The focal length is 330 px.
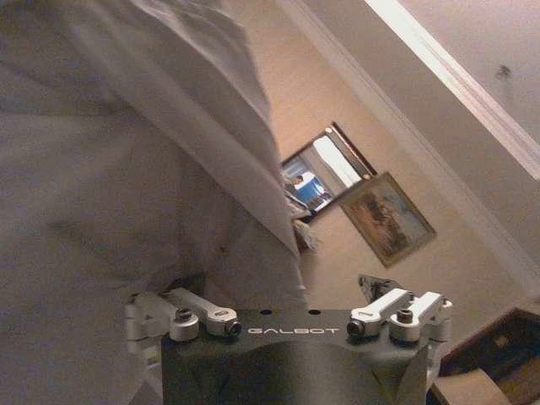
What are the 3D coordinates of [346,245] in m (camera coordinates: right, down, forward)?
(0.861, 0.432, 3.543)

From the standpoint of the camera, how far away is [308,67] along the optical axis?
12.723 ft

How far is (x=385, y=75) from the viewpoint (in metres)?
3.378

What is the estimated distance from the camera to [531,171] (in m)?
2.377

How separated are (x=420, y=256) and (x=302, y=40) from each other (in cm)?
282.3

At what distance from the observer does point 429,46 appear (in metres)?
2.609

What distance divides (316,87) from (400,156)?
1235 mm

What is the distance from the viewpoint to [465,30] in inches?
88.14

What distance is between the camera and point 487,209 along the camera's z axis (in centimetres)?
329.8

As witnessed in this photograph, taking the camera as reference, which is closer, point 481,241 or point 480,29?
point 480,29

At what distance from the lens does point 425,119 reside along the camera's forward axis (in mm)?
3235

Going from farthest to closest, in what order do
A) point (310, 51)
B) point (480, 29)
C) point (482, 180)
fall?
point (310, 51) → point (482, 180) → point (480, 29)

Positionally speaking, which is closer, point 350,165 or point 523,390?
point 523,390

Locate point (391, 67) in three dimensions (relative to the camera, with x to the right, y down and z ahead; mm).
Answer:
(1210, -1326, 3154)

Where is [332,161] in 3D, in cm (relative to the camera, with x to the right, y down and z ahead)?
(72.5, -47.6, 363.5)

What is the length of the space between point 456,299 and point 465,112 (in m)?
1.799

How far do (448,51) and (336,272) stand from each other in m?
2.258

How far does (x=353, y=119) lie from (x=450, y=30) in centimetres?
143.0

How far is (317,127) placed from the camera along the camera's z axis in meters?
3.760

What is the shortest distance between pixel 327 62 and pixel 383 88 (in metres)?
0.726

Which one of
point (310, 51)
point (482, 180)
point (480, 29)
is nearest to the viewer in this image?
point (480, 29)

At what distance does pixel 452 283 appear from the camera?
331.2 centimetres

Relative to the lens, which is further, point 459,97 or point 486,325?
point 486,325
